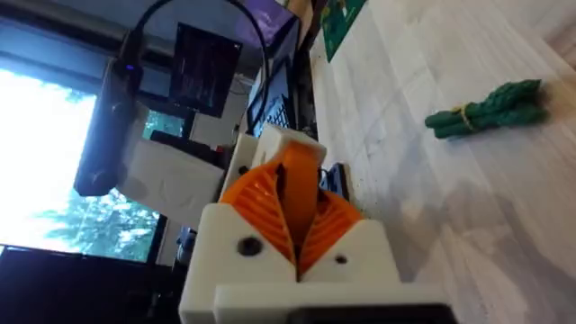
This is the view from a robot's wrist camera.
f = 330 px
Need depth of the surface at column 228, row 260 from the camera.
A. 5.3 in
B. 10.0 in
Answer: A. 5.3 in
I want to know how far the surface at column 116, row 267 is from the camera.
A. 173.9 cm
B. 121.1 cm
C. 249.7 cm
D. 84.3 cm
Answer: A. 173.9 cm
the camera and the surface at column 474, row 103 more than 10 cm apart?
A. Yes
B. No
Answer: A. Yes
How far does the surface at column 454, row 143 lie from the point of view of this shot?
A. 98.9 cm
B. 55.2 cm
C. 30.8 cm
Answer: C. 30.8 cm
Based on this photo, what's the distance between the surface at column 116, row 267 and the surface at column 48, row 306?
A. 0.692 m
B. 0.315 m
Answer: B. 0.315 m
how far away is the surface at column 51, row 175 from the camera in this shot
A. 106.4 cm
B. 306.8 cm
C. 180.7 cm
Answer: B. 306.8 cm
